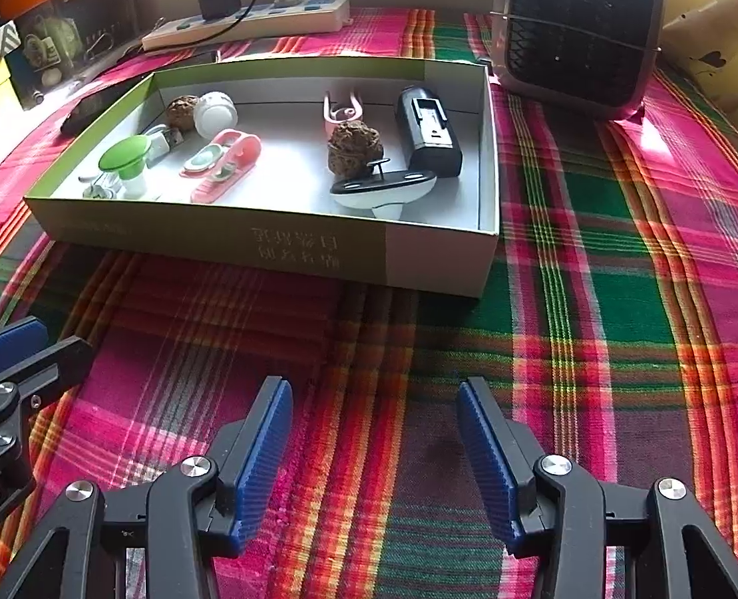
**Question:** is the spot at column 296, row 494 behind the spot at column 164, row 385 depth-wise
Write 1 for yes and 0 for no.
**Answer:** 0

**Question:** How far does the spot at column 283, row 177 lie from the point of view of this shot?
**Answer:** 0.203 m

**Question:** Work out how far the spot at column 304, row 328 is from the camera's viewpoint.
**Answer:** 0.151 m

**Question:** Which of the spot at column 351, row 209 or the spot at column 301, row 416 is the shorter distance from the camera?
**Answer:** the spot at column 301, row 416

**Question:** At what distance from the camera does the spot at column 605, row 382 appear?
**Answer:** 0.131 m

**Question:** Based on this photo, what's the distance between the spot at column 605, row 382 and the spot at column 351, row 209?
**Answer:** 0.132 m

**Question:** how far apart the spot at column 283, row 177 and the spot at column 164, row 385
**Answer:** 0.121 m

